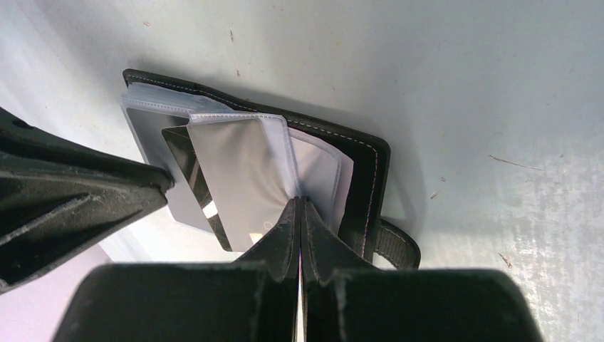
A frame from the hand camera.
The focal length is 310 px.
Given point x=483, y=19 and point x=546, y=247, return the one farther from the camera. Use a full sentence. In this photo, of point x=483, y=19 and point x=546, y=247, the more distant one is point x=546, y=247.
What's the camera's distance to point x=587, y=127? Use a full sentence. From the lens, point x=587, y=127 is about 0.074 metres away.
How much distance separates the camera from point x=244, y=104? Use a full sentence. The z-distance from the camera to point x=244, y=104 is 0.136 metres.
Is point x=394, y=167 at less than 0.05 metres from the camera? Write 1 for yes and 0 for no. 0
Estimate, in the real 3D scene, the distance from point x=483, y=19 to point x=587, y=127. Use a full sentence. distance from point x=483, y=19 to point x=587, y=127 is roughly 0.037 metres
Need depth of point x=568, y=153 from the camera. Use a full sentence. The range from the camera to point x=568, y=153 is 0.079 metres.
